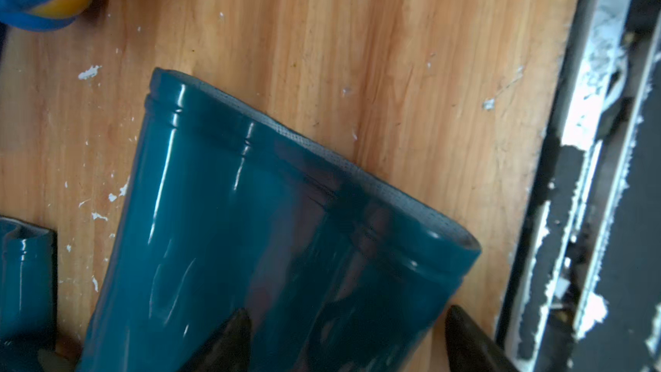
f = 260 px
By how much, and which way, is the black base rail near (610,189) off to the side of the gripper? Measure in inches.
I'd say 3.4 in to the right.
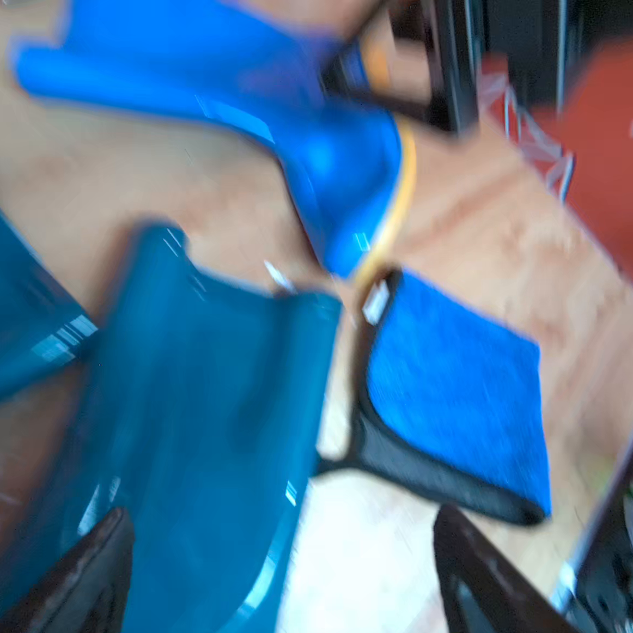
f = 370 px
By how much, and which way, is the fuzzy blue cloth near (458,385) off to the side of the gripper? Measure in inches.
I'd say 5.3 in to the right.
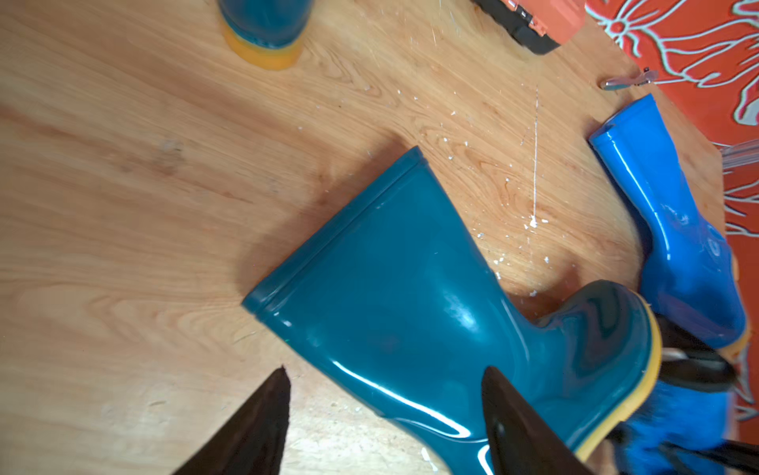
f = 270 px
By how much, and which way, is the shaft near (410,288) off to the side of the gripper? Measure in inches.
I'd say 0.8 in to the right.
